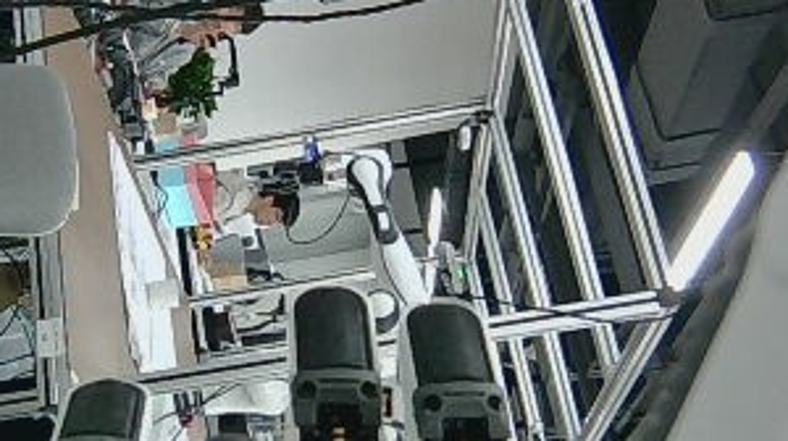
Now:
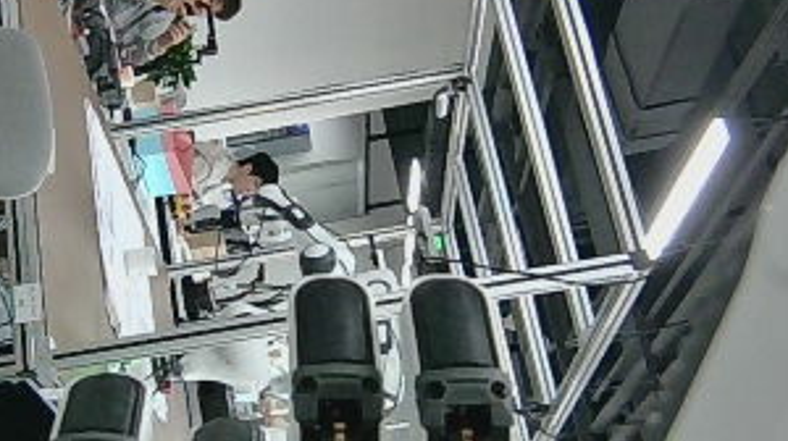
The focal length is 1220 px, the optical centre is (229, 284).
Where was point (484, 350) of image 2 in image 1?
moved
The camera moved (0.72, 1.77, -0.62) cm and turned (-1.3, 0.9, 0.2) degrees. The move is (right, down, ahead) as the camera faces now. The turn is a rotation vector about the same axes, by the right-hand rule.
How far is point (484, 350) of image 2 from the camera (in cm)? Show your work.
Match in image 1: it moved, so can't triangulate
Depth by eye: about 25.0 cm
